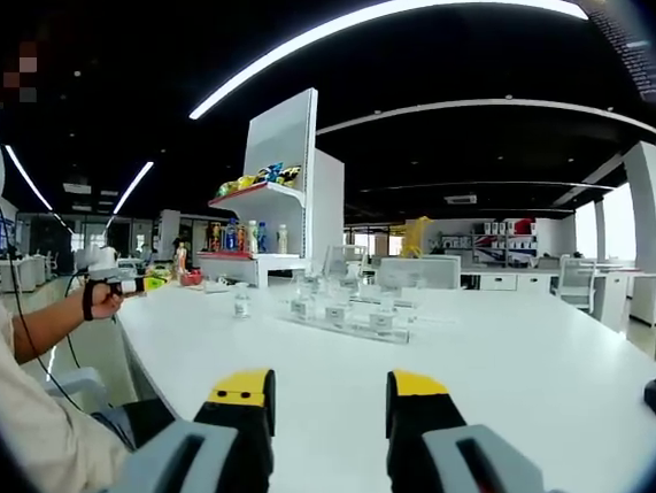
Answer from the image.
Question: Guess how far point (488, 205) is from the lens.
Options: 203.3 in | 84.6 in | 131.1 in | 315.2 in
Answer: 203.3 in

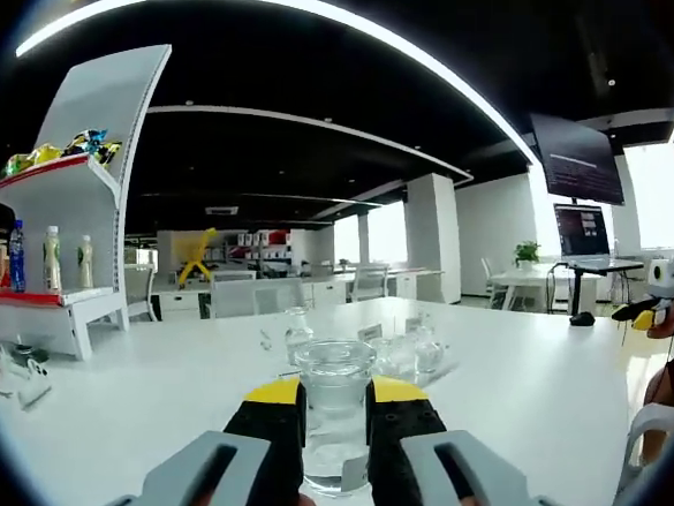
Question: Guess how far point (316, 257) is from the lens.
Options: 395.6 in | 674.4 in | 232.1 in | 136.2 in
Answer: 232.1 in

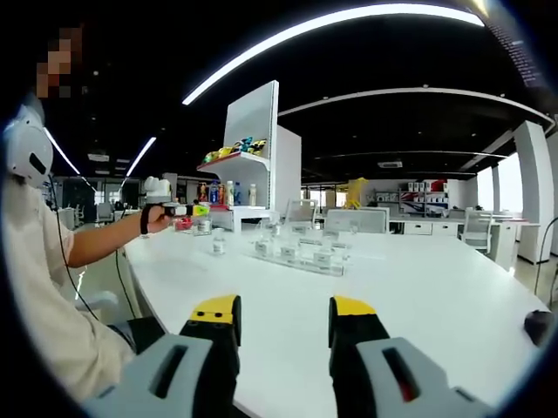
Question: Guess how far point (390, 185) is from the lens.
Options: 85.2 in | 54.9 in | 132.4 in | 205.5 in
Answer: 205.5 in

